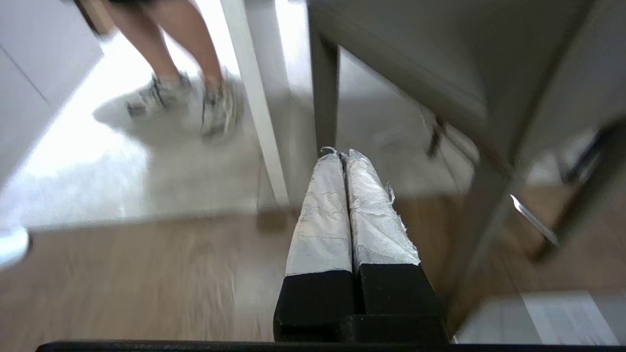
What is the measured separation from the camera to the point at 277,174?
85.8 centimetres

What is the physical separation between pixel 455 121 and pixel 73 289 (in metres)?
0.990

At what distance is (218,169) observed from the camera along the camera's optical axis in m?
1.064

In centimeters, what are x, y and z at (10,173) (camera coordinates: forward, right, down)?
(113.5, -109.3, -2.5)

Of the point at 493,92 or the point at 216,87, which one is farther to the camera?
the point at 216,87

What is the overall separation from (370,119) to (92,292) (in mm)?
1010

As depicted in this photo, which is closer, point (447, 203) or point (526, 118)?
point (526, 118)

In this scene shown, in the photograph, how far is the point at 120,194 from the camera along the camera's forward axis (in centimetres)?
102.6

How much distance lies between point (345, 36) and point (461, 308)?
633mm

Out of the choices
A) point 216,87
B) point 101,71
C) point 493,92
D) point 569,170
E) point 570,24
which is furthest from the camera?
point 101,71

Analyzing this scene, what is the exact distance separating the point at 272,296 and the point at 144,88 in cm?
102.3

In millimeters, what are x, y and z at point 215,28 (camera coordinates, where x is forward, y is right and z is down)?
(1838, -568, -884)

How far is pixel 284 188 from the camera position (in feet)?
2.958

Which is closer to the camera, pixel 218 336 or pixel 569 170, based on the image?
pixel 218 336

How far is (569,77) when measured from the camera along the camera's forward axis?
22.8 centimetres

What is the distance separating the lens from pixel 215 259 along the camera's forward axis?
0.844 meters

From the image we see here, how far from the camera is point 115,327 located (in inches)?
29.72

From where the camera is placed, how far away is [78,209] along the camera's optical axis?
3.298ft

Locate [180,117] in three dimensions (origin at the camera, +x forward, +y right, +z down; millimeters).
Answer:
(1282, -539, -257)

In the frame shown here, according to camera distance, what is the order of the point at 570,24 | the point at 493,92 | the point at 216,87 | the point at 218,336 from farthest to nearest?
1. the point at 216,87
2. the point at 218,336
3. the point at 493,92
4. the point at 570,24

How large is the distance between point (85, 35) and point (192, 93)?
2.329 ft

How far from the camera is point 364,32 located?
424 millimetres

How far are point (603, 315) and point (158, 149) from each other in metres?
1.247
